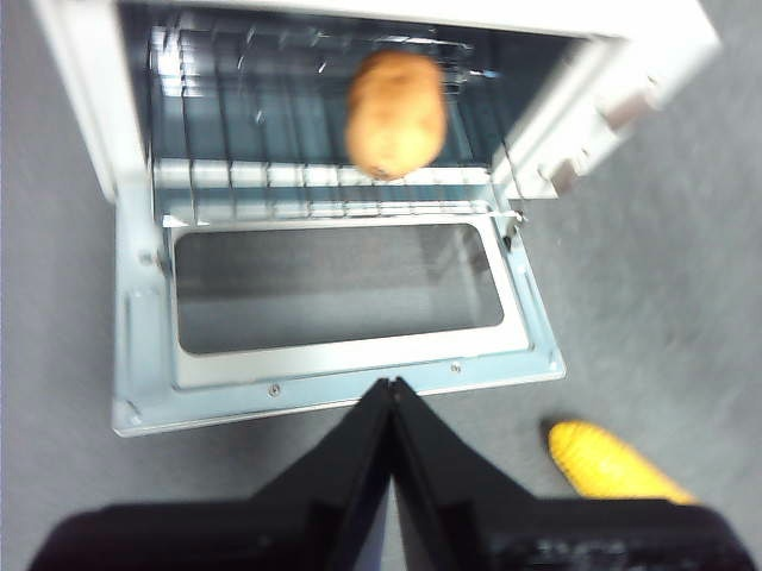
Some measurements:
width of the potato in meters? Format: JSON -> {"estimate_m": 0.063}
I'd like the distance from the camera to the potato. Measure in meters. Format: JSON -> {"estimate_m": 0.319}
